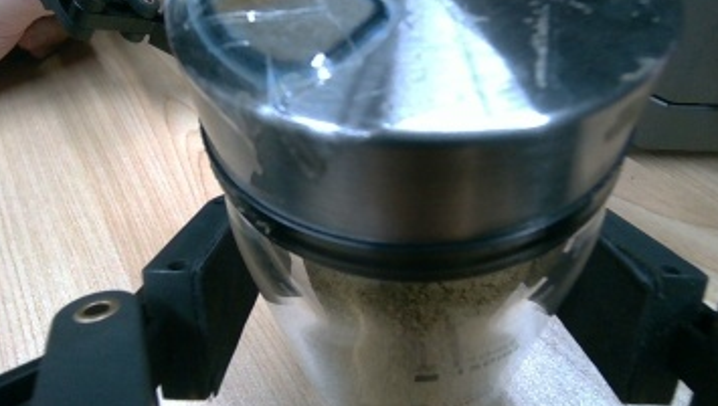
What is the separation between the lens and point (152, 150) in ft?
0.573

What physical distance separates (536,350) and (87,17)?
17.8 centimetres

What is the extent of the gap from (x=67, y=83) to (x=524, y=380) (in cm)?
22.5

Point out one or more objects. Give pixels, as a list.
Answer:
- steel lid (429,97)

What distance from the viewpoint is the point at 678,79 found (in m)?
0.140

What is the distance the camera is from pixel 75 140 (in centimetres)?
17.9

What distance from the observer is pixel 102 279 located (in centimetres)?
13.9

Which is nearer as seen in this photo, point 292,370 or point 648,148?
point 292,370

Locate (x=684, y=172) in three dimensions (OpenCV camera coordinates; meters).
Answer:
(0.122, -0.011, 0.163)

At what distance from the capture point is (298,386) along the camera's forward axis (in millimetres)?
118

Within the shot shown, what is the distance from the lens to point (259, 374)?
4.70 inches

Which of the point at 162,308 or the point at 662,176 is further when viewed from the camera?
the point at 662,176

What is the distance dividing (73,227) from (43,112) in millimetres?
75

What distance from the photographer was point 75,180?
165 millimetres

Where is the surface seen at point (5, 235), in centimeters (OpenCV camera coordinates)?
(-12.1, 1.1, 15.0)

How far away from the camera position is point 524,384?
118 millimetres

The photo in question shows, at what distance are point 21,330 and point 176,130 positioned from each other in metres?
0.088
